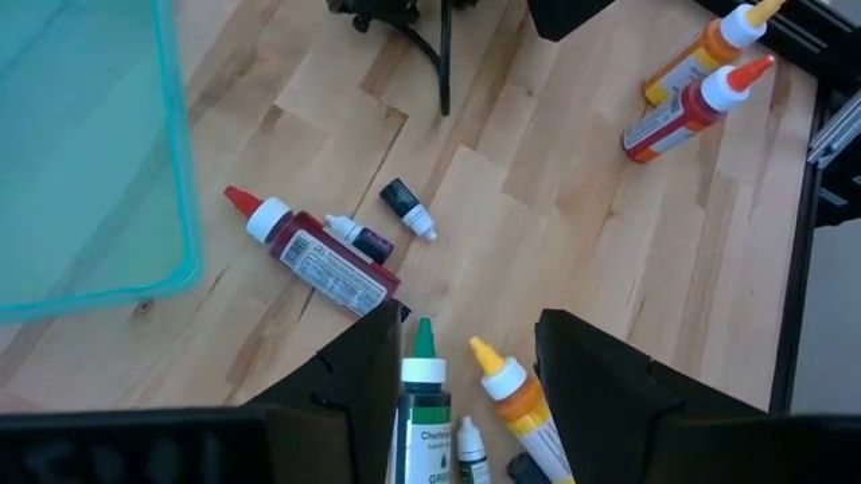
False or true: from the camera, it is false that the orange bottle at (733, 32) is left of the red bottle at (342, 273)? true
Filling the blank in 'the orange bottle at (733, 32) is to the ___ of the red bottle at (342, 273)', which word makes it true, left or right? right
